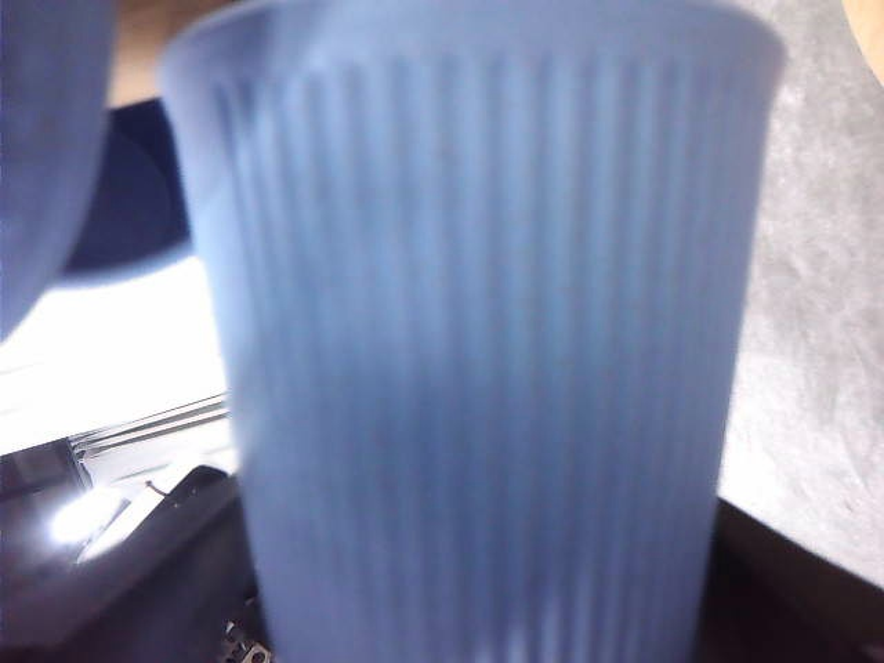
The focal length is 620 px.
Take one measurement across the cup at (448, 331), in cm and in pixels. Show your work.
Physical size: about 6.1 cm
Edges: (220, 331), (738, 331)
Size in the image = 738 - 220 = 518 px
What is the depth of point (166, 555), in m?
0.087
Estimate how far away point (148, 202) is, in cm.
12.7
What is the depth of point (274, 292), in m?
0.064
